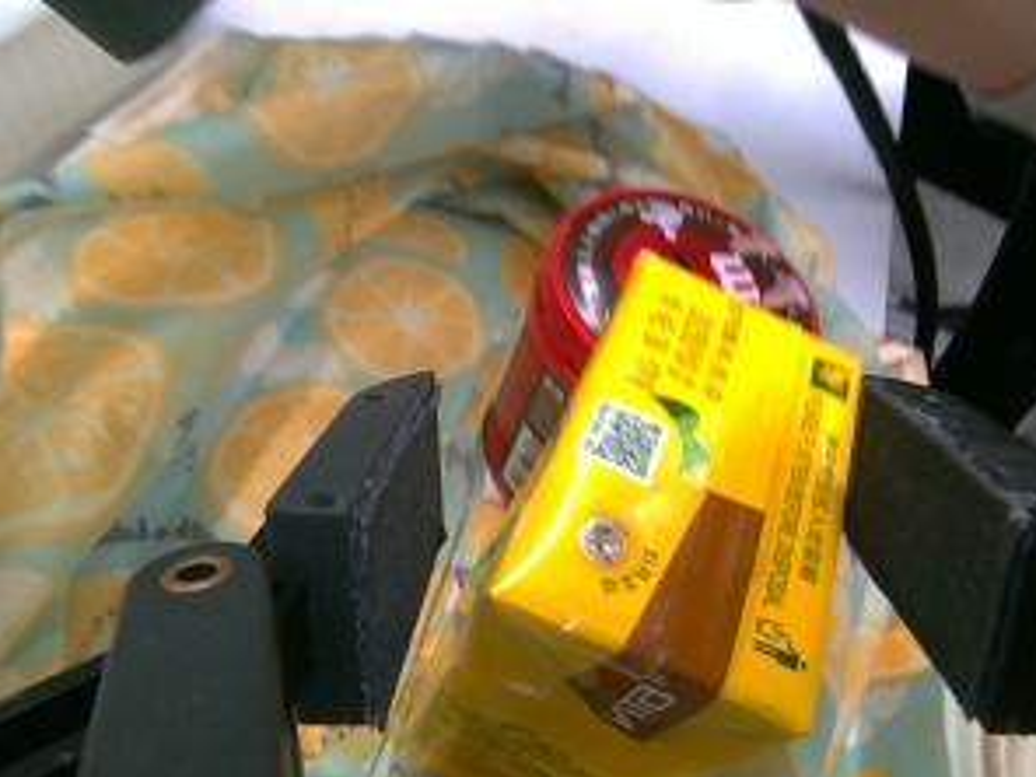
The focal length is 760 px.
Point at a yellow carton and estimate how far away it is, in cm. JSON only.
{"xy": [617, 670], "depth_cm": 8.7}
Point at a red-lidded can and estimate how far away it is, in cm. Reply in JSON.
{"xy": [635, 218], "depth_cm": 17.4}
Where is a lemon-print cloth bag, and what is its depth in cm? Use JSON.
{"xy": [274, 250], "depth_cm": 18.4}
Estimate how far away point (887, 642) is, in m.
0.205
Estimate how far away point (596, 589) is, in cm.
8.6
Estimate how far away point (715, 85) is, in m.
0.356
